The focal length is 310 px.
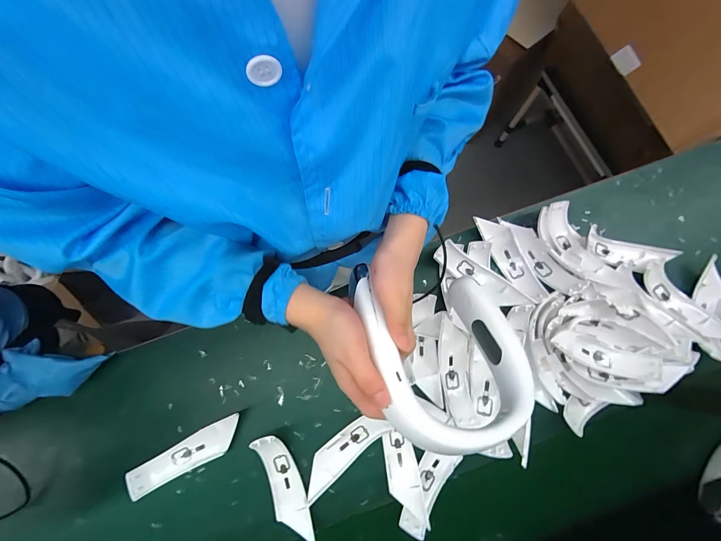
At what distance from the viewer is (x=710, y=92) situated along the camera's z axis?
2.180 ft

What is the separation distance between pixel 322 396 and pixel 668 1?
3.595ft

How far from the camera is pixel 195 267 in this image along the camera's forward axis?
28.1 cm

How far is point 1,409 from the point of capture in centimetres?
50.9

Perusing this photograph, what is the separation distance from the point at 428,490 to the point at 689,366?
459 millimetres

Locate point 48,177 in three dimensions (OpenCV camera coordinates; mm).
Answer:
(-207, -62, 206)

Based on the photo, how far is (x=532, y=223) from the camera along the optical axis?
592mm

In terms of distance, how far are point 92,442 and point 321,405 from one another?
417mm

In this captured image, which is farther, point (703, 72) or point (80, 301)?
point (80, 301)

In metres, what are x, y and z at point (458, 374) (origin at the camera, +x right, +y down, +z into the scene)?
(0.170, 0.179, 0.537)

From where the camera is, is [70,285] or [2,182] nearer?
[2,182]

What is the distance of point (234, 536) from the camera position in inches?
19.86

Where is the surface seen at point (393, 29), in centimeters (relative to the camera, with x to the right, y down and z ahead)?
(1.9, -14.0, 18.1)

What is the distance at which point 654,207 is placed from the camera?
60.9 centimetres

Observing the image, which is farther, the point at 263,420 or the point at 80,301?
the point at 80,301

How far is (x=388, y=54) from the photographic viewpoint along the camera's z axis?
0.19 metres

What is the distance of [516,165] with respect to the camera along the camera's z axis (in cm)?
148.9

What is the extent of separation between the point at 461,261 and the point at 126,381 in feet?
2.13

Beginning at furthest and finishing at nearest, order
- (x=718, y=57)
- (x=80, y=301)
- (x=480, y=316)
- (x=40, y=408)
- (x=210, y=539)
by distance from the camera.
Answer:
1. (x=80, y=301)
2. (x=718, y=57)
3. (x=40, y=408)
4. (x=210, y=539)
5. (x=480, y=316)

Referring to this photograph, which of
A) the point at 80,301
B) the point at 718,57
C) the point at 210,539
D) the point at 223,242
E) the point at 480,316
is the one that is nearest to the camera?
the point at 223,242

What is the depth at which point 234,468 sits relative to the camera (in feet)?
1.72

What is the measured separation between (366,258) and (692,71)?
2.856 ft

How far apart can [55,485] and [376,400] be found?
656mm
